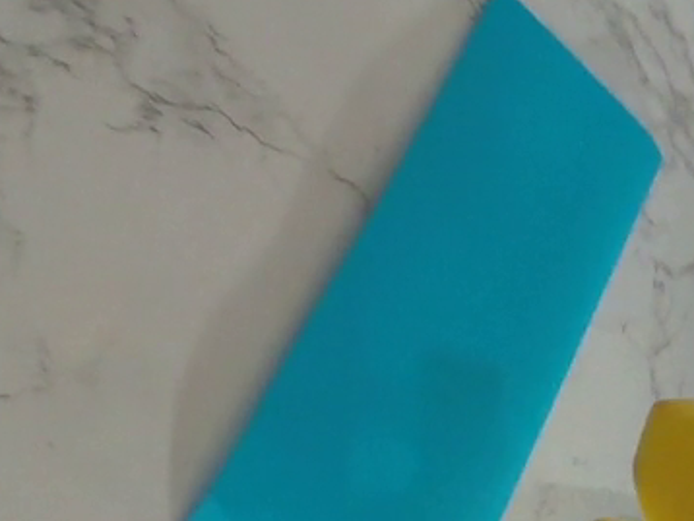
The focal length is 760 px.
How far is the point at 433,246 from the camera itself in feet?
0.78

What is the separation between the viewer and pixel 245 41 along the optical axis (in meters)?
0.20

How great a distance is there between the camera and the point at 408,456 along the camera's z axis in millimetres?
236

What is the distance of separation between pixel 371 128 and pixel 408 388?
7.9cm

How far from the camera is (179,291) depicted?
193 millimetres

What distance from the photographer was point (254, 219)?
20.4cm

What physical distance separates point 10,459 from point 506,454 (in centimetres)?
15.6

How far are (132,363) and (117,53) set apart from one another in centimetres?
7.7

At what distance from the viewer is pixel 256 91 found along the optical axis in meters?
0.20

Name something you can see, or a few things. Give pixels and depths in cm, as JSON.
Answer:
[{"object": "paper", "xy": [439, 339], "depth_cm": 24.1}]

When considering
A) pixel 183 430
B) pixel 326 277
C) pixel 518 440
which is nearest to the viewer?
pixel 183 430

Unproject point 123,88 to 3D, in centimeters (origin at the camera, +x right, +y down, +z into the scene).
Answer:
(-5.6, -4.3, 18.2)

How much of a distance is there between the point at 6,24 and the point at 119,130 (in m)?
0.04

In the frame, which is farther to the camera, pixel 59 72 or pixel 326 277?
pixel 326 277

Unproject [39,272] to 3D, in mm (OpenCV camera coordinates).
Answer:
(-72, 3, 174)

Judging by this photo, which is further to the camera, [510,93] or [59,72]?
[510,93]

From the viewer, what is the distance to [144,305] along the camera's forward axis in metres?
0.19

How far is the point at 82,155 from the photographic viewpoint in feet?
0.58
